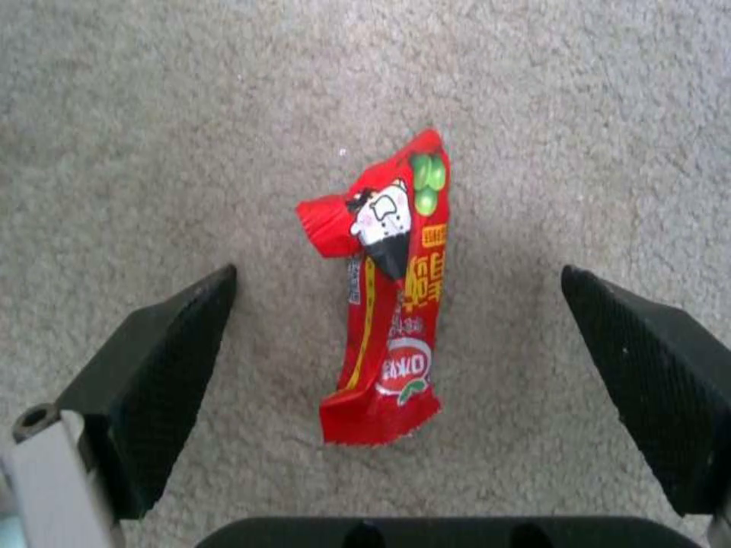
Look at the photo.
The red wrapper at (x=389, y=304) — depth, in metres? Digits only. 0.10
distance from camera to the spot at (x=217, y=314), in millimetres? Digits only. 106
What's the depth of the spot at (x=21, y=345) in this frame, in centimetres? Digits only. 11
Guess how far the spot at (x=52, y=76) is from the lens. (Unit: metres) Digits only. 0.12
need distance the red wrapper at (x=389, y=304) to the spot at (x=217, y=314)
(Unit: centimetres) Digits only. 5
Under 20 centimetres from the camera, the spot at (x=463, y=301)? Yes.
